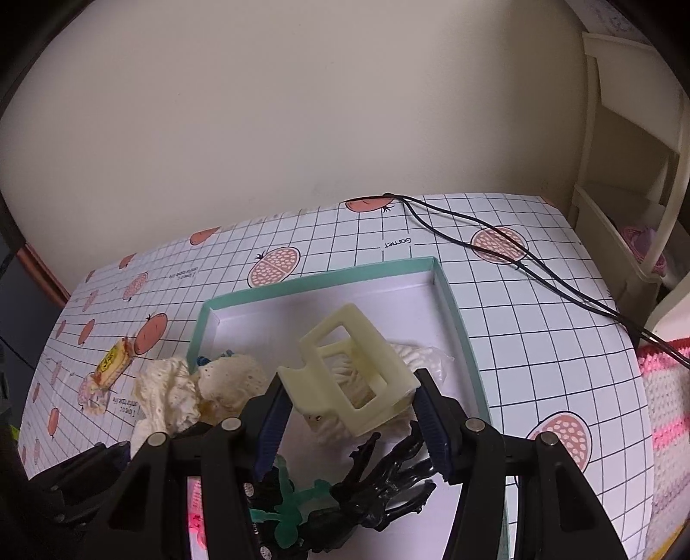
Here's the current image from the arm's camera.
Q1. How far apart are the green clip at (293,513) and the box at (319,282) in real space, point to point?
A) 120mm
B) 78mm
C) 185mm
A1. C

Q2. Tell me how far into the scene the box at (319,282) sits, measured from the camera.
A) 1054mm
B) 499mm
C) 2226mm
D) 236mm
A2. D

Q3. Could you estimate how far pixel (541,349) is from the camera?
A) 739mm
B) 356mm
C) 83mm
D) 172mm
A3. D

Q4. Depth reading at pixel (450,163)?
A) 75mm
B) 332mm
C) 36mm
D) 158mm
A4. B

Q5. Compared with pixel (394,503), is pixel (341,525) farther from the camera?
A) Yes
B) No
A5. B

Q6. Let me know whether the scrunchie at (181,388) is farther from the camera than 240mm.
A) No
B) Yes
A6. A

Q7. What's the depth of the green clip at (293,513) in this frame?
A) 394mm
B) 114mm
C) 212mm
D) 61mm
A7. B

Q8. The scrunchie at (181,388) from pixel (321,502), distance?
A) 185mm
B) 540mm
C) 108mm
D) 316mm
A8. C

